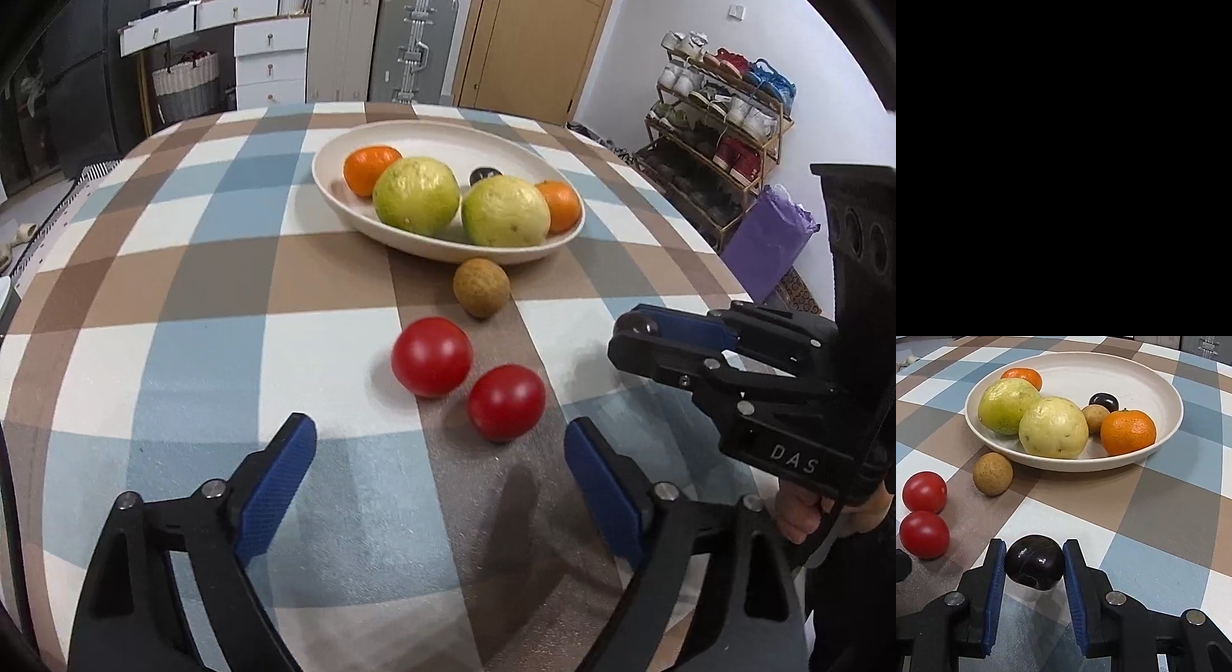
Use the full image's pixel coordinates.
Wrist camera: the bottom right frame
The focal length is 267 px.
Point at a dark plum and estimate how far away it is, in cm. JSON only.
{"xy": [1035, 561], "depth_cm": 10.9}
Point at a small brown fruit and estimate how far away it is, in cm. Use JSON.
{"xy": [1095, 418], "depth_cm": 19.2}
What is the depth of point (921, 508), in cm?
16.3
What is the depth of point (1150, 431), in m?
0.163
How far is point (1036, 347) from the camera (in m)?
0.389
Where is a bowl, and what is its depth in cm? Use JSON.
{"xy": [1159, 388], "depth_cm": 23.0}
